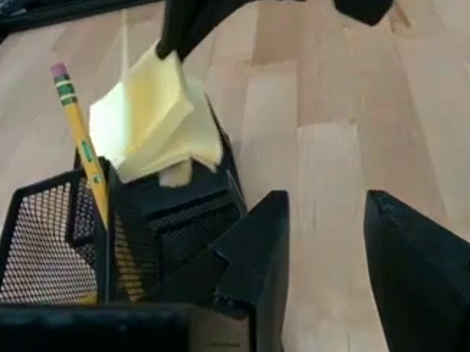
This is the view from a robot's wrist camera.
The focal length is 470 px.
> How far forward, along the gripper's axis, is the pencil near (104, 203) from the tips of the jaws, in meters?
around 0.106 meters
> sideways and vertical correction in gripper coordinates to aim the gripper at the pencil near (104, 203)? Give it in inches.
left: 3.9 inches, then down: 2.1 inches
